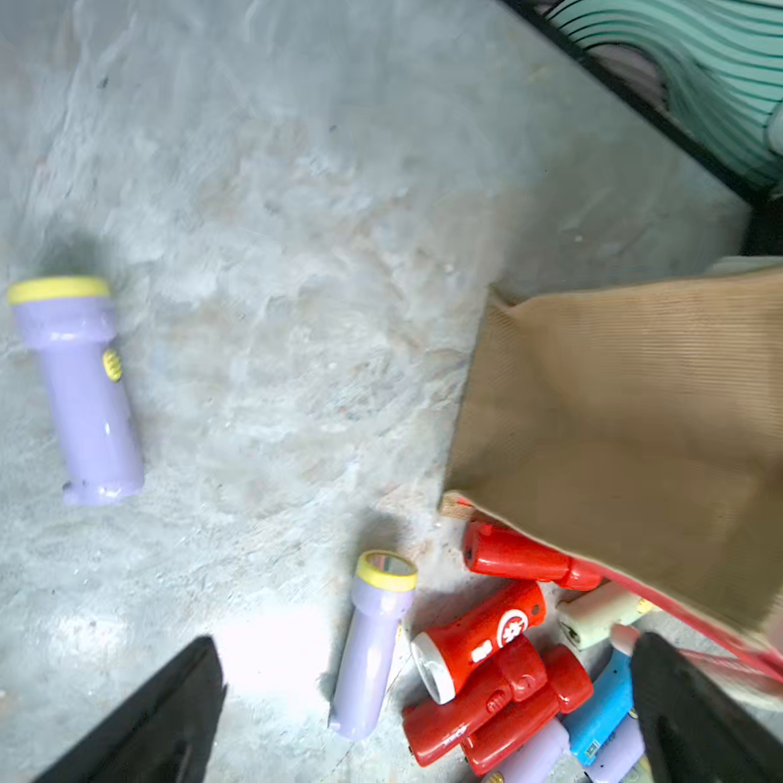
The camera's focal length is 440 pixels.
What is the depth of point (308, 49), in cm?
31.4
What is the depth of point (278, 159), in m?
0.309
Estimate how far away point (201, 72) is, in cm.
29.0
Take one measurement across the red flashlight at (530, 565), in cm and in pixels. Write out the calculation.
Physical span ≈ 12.1 cm
Edge pixels: (463, 539), (590, 589)
Apparent span = sqrt((590 - 463)^2 + (589 - 539)^2) = 136 px
